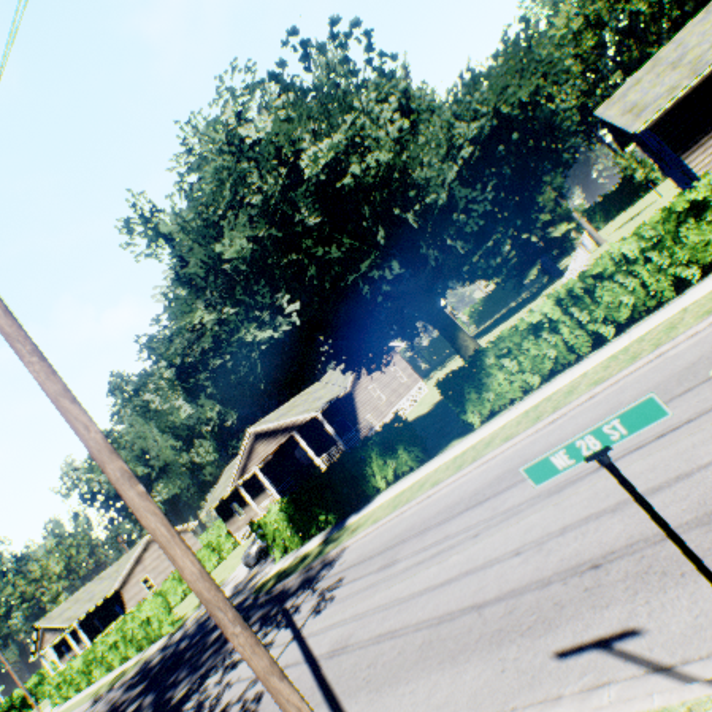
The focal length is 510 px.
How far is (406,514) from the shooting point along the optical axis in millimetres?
15122

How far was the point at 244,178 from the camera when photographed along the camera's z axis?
15.7 metres

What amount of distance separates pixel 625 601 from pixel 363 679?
4513mm

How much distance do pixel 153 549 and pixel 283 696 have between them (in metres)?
55.1

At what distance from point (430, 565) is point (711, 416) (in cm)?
556

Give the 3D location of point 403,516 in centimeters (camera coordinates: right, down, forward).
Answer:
(132, 473, 1522)

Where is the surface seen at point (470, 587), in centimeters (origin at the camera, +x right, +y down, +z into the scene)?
(180, 375, 848)

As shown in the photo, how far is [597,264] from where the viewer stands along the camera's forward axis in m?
16.1

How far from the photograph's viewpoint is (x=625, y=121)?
883 inches

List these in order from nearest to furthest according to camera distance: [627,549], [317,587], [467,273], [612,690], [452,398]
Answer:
1. [612,690]
2. [627,549]
3. [317,587]
4. [452,398]
5. [467,273]

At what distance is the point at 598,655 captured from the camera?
5.39m

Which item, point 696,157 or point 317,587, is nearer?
point 317,587

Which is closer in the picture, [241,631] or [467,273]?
[241,631]

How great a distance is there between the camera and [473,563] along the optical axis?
30.1ft

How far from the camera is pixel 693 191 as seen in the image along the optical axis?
14.1 metres

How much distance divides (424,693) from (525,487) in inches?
189

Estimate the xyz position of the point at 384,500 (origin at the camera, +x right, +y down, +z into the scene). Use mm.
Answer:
(926, 5172, 18413)

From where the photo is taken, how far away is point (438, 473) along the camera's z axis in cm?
1617

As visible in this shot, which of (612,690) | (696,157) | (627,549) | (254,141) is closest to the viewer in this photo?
(612,690)

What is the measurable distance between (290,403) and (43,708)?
42.7m

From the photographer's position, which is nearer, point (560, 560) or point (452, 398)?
point (560, 560)

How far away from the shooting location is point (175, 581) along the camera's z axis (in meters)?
41.3

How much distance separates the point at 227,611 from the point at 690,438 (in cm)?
689
